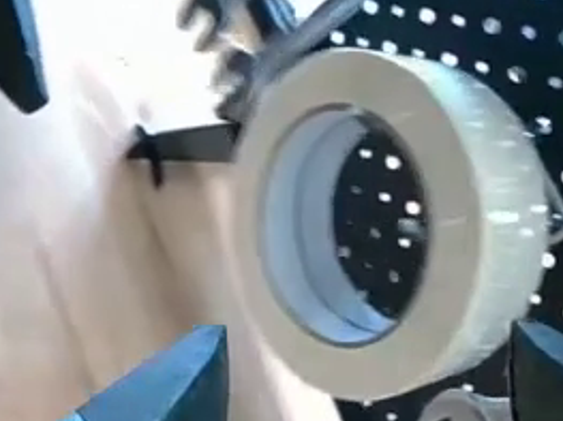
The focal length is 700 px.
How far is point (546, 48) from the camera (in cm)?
28.4
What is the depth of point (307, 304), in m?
0.264
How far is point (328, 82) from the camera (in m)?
0.233
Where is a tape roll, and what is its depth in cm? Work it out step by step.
Location: (354, 90)
Opposite edges: (390, 56), (390, 394)
Apparent span = 394 - 56 = 338 px
True span ~ 10.6 cm
Distance = focal length * true span / apparent span = 700 * 10.6 / 338 = 22.0 cm
